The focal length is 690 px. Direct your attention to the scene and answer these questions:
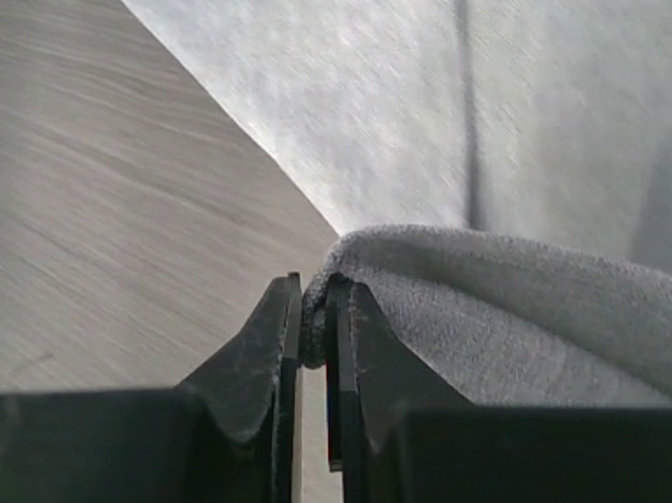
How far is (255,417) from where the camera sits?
7.6 cm

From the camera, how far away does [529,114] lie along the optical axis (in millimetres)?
227

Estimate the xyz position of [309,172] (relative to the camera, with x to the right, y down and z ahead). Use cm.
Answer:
(-1.1, -3.3, 28.3)

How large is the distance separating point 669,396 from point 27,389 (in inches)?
17.59

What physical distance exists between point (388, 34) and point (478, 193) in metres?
0.068

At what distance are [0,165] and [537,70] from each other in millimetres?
369

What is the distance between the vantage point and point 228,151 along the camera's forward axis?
320 millimetres

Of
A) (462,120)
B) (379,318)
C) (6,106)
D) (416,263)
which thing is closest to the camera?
(379,318)

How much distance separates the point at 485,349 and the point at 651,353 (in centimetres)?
3.7

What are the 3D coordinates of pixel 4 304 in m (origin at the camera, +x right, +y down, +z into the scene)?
(-0.234, 0.037, 0.485)

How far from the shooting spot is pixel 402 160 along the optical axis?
0.850 ft

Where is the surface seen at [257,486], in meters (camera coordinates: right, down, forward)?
(-0.008, 0.024, 0.072)

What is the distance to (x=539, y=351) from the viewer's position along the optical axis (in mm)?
156

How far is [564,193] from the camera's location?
226mm

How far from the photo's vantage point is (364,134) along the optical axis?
0.874 ft

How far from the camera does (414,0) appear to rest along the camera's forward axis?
24.4 cm

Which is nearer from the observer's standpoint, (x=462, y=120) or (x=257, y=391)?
(x=257, y=391)

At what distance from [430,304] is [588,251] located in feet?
0.332

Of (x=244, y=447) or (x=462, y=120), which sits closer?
(x=244, y=447)

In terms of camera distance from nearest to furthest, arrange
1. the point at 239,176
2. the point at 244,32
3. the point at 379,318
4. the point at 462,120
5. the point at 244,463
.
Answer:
1. the point at 244,463
2. the point at 379,318
3. the point at 462,120
4. the point at 244,32
5. the point at 239,176

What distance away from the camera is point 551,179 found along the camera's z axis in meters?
0.227

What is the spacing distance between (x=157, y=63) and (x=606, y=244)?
232 mm
